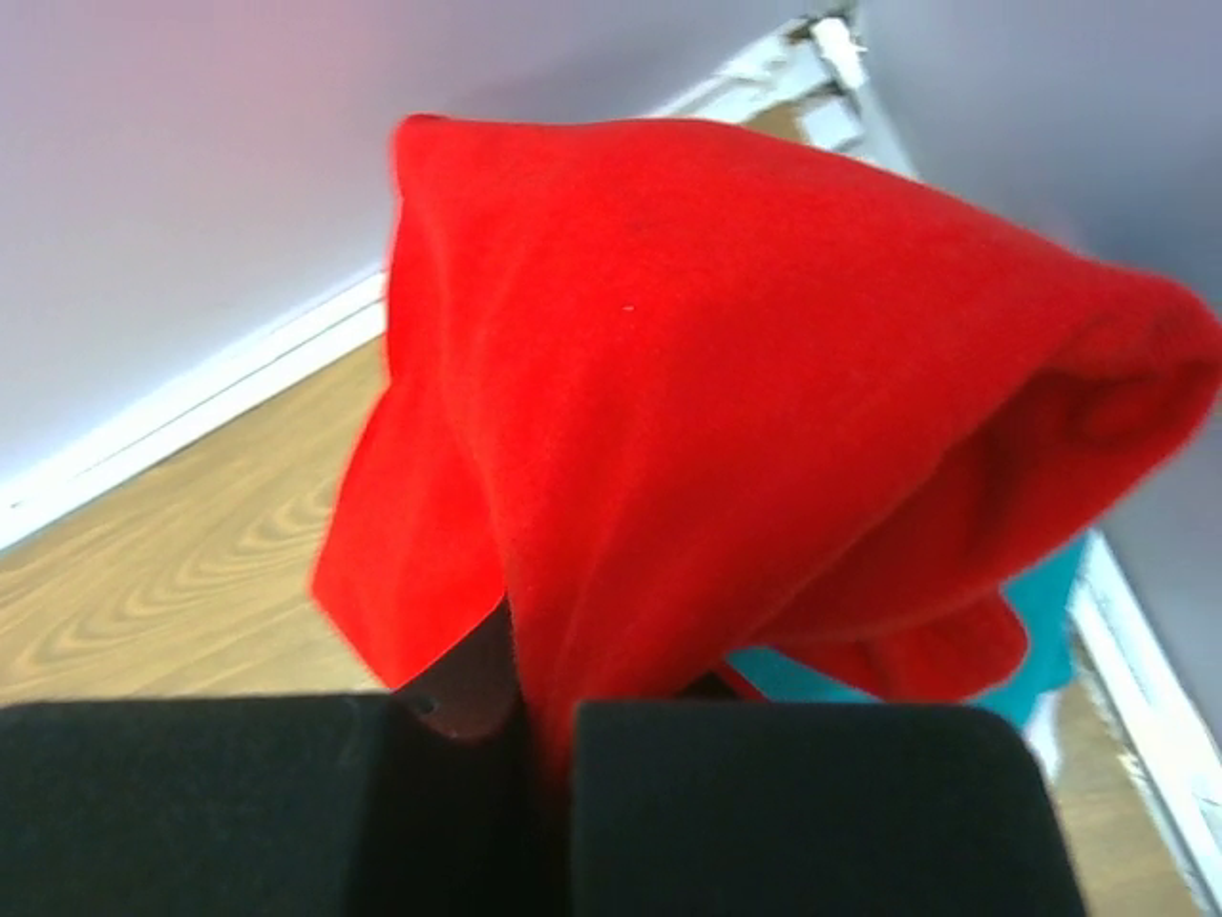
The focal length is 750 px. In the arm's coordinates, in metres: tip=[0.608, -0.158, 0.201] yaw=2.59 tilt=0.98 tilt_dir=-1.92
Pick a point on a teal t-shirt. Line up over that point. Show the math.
Teal t-shirt: at (1037, 597)
Spot straight below the gripper: (720, 539)
Gap right in the image ≈ 0.099 m
Gap up in the image ≈ -0.013 m
Image right, in the arm's axes = (cos(yaw), sin(yaw)) = (cos(2.59), sin(2.59)) = (-0.852, 0.524)
Image up, in the arm's axes = (-sin(yaw), cos(yaw)) = (-0.524, -0.852)
Move = gap right * image right + gap up * image up = 0.099 * (-0.852, 0.524) + (-0.013) * (-0.524, -0.852) = (-0.078, 0.063) m
Target = tip + move = (0.608, -0.158) + (-0.078, 0.063) = (0.530, -0.095) m
Length of the move = sqrt((-0.078)^2 + 0.063^2) = 0.100 m
Lined up before moving (within 0.02 m)? 0.100 >= 0.02, so no
